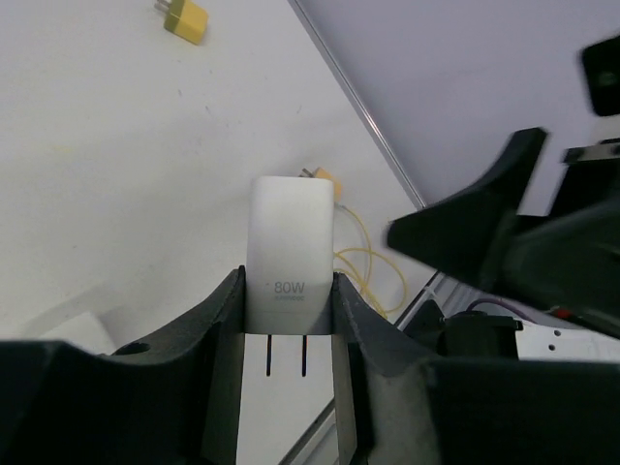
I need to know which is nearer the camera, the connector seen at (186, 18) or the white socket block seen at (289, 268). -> That would be the white socket block.
